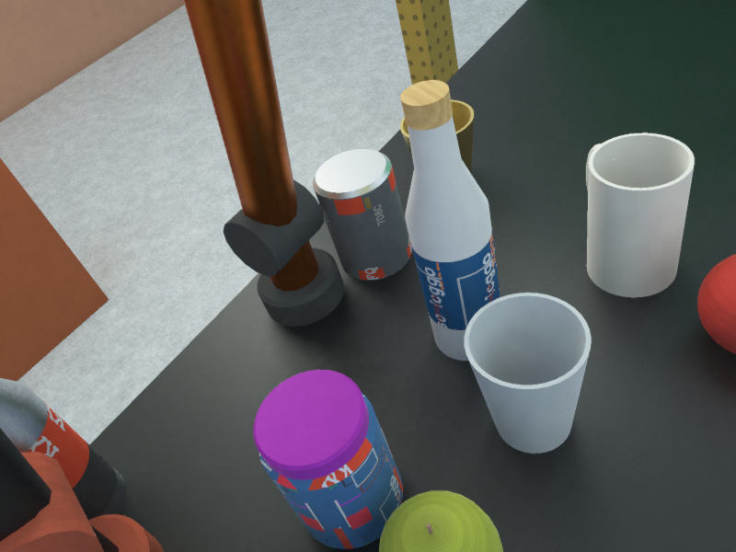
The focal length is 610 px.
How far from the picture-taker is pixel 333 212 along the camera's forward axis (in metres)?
0.547

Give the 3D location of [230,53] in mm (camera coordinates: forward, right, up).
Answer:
(385, -87, 140)

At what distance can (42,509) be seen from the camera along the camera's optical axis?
34.9cm

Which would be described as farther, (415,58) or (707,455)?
(415,58)

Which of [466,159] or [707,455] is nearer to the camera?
[707,455]

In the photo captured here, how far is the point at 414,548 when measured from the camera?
13.51 inches

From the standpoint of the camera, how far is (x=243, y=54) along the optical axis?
38.8cm

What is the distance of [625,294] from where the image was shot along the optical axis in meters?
0.516

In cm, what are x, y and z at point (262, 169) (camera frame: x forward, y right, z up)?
(46.3, -8.0, 8.1)

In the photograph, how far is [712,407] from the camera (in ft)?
1.417

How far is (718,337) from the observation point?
435mm

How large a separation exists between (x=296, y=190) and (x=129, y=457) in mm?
269

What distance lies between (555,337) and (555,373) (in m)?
0.037

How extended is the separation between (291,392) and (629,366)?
0.264 metres

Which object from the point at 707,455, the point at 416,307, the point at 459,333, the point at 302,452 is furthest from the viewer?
the point at 416,307

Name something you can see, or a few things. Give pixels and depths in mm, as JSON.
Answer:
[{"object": "bottle", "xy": [446, 220], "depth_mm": 410}, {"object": "can", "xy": [363, 213], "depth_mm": 542}, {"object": "jar", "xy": [328, 457], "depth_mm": 346}, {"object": "mug", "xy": [637, 216], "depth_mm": 456}]

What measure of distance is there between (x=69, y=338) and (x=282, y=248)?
157.7 cm

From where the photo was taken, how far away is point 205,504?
18.54 inches
